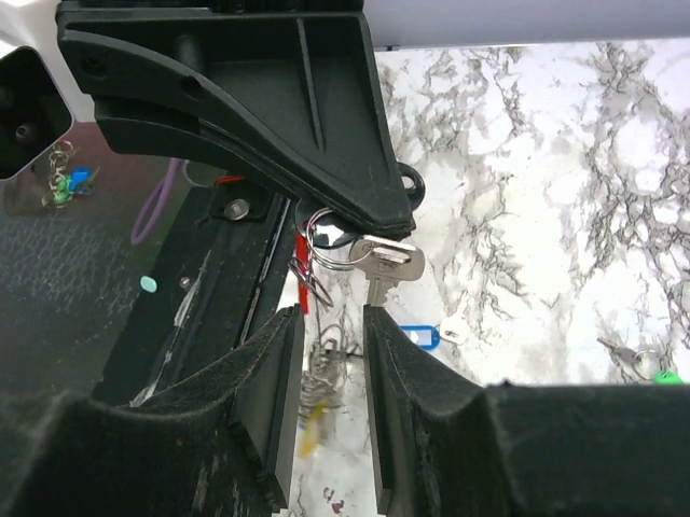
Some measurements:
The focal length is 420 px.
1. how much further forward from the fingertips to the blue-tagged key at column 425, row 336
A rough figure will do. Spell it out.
Four inches.
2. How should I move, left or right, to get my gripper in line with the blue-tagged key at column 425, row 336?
Right.
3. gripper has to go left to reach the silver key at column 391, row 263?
No.
